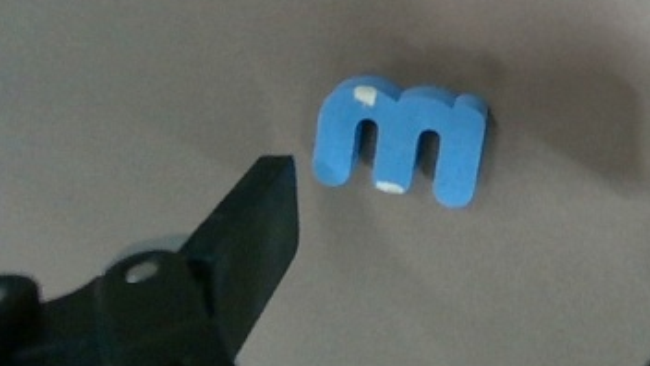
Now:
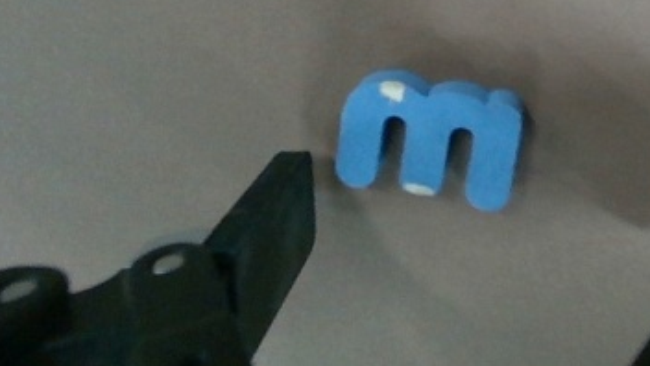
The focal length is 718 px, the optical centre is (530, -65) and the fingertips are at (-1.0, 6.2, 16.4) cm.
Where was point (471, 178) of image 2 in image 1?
[439, 177]
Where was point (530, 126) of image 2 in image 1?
[494, 128]
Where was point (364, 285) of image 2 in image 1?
[345, 278]
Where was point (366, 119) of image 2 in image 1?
[341, 122]
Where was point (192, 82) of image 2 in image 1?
[179, 88]
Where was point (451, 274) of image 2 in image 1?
[424, 266]
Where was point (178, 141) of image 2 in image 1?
[165, 144]
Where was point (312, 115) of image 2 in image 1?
[294, 119]
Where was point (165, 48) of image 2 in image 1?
[153, 57]
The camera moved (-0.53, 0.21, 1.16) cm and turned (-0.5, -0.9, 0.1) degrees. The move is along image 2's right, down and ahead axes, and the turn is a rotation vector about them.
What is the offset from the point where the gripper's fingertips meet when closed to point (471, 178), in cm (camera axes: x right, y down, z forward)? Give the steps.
In image 1: (439, 177)
Lens distortion: small
Without the rotation = (439, 177) rotated by (0.5, 0.9, -0.1) degrees = (451, 170)
Disparity in x = 451 − 471 = -20 px
Pixels from centre = 451 − 530 = -79 px
Depth = (focal length × move right − pixels from centre × move ahead) / disparity = (718 × (-0.53) − (-79) × 1.16) / (-20) = (-380.54 − (-91.64)) / (-20) = -288.9 / (-20) = 14.4 cm
Right of the camera = (x − centre x) × depth / focal length = (471 − 530) × 14.4 / 718 = -1.2 cm
Down from the camera = (y − centre y) × depth / focal length = (178 − (-65)) × 14.4 / 718 = 4.9 cm
From the fingertips = (right, down, depth) − fingertips = (-1.2, 4.9, 14.4) − (-1.0, 6.2, 16.4) = (-0.2, -1.3, -2.0) cm
Between the fingers? maybe
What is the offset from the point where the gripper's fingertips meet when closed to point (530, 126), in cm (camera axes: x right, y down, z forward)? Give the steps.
In image 1: (494, 128)
Lens distortion: small
Without the rotation = (494, 128) rotated by (0.5, 0.9, -0.1) degrees = (506, 121)
Disparity in x = 506 − 530 = -24 px
Pixels from centre = 506 − 530 = -24 px
Depth = (focal length × move right − pixels from centre × move ahead) / disparity = (718 × (-0.53) − (-24) × 1.16) / (-24) = (-380.54 − (-27.84)) / (-24) = -352.7 / (-24) = 14.7 cm
Right of the camera = (x − centre x) × depth / focal length = (530 − 530) × 14.7 / 718 = 0.0 cm
Down from the camera = (y − centre y) × depth / focal length = (126 − (-65)) × 14.7 / 718 = 3.9 cm
From the fingertips = (right, down, depth) − fingertips = (0.0, 3.9, 14.7) − (-1.0, 6.2, 16.4) = (1.0, -2.3, -1.7) cm
Between the fingers? no
